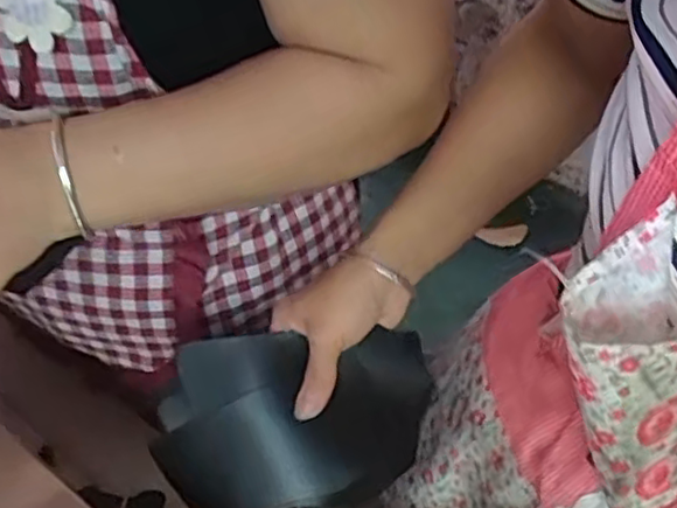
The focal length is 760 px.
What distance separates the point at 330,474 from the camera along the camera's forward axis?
48.6 centimetres

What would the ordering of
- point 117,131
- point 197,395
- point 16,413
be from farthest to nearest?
point 16,413 → point 197,395 → point 117,131

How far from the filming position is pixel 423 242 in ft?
1.633

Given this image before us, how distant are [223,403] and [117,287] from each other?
0.133 m

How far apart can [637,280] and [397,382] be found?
26.2 cm

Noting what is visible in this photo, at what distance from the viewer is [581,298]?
0.881 ft

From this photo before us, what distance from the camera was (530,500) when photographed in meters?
0.444

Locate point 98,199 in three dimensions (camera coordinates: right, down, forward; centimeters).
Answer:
(-12.6, -2.9, 40.7)

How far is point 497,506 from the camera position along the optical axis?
0.474 m

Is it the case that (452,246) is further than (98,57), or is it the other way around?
(452,246)

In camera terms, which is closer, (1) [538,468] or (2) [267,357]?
(1) [538,468]

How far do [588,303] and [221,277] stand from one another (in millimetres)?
339

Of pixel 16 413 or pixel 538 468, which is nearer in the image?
pixel 538 468

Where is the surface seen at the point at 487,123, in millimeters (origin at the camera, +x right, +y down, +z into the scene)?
(95, -83, 481)

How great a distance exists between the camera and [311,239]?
596 millimetres

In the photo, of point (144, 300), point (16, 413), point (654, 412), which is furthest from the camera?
point (16, 413)

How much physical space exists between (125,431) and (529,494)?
0.327 meters

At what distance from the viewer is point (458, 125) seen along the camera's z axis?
48.3 cm

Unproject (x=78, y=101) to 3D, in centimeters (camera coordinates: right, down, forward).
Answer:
(-14.9, -8.8, 44.9)

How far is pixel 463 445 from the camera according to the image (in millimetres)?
488

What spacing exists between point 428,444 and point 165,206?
262mm

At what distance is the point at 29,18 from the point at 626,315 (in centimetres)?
32.8

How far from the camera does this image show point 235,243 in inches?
21.98
